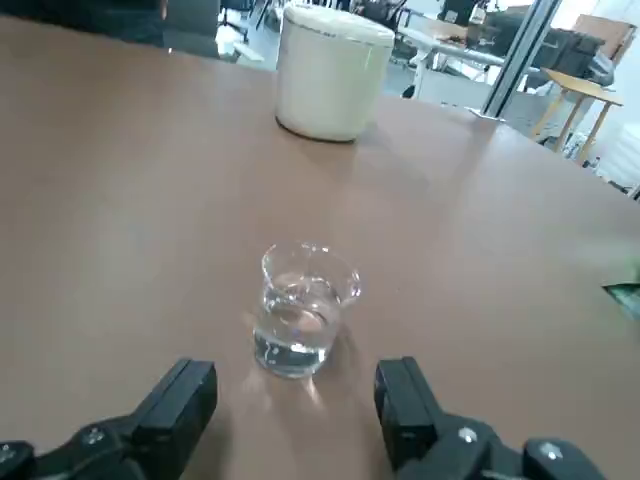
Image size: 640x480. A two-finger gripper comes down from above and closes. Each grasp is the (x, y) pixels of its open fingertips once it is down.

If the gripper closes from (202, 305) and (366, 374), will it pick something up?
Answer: No

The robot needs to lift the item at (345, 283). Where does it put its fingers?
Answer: [[239, 287], [366, 324]]

